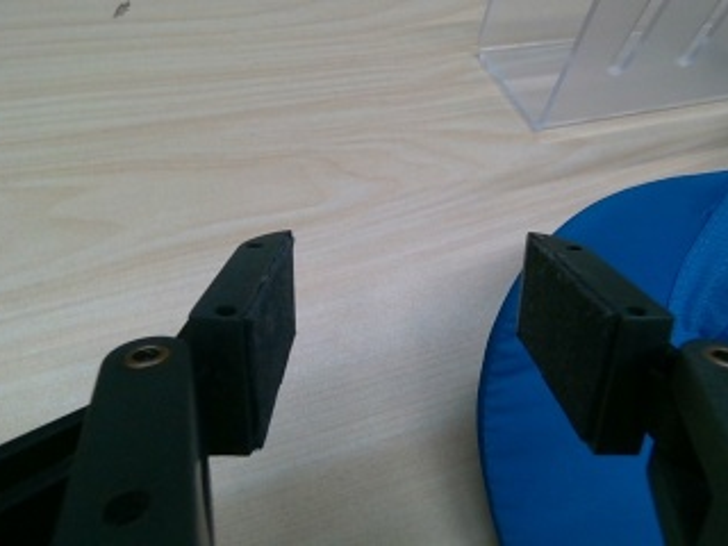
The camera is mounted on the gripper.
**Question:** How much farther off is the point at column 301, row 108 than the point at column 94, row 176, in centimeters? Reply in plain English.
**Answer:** The depth gap between the point at column 94, row 176 and the farther point at column 301, row 108 is 3.3 centimetres.

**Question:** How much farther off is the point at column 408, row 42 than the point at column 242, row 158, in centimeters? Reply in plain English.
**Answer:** The depth gap between the point at column 242, row 158 and the farther point at column 408, row 42 is 5.9 centimetres.

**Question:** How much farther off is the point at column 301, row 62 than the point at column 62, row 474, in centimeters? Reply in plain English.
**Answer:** The depth gap between the point at column 62, row 474 and the farther point at column 301, row 62 is 17.8 centimetres.

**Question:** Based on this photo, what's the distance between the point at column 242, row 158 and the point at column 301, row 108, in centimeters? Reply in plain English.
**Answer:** A string stretched from the point at column 242, row 158 to the point at column 301, row 108 would measure 4.1 centimetres.

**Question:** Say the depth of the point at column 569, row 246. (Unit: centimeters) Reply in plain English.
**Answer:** Seen from the camera, the point at column 569, row 246 lies at a depth of 9.7 centimetres.

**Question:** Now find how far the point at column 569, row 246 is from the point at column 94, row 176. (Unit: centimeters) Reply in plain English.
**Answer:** The distance from the point at column 94, row 176 to the point at column 569, row 246 is 17.6 centimetres.

